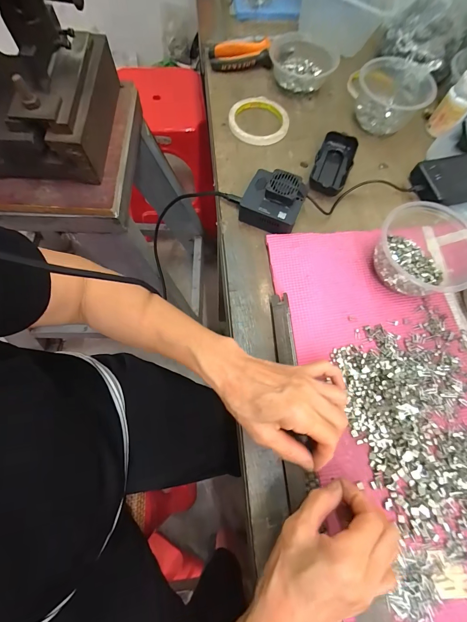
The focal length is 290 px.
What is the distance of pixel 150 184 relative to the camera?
721mm

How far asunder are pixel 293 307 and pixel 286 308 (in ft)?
0.047

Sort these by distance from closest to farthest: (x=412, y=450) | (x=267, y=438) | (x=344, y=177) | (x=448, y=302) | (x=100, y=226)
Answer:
(x=267, y=438) → (x=412, y=450) → (x=448, y=302) → (x=344, y=177) → (x=100, y=226)

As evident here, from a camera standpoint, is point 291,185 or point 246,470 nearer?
point 246,470

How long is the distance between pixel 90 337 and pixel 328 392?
2.685ft

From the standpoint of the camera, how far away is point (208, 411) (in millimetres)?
558

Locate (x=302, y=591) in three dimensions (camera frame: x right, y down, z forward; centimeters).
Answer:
(4.9, 19.9, 20.3)

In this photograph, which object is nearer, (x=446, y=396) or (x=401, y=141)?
(x=446, y=396)

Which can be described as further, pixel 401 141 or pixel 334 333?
pixel 401 141

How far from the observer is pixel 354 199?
1.404 feet

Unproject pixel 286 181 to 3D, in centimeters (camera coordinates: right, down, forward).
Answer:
(7.0, -17.0, 37.6)

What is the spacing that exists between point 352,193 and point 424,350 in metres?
0.243

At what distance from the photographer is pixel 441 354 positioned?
0.339 m

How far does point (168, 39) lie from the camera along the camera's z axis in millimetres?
1114

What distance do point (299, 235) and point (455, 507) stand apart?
0.342m

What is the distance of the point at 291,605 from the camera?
0.202m

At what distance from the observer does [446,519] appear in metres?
0.281

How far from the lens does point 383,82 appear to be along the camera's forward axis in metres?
0.545

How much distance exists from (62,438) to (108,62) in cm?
56.1

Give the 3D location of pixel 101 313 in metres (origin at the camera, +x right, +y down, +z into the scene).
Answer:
(-0.140, 0.003, 0.302)

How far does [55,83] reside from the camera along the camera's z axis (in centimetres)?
41.1

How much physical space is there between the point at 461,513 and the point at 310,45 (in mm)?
717

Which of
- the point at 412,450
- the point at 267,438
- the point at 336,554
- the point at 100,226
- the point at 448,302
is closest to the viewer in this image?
the point at 336,554
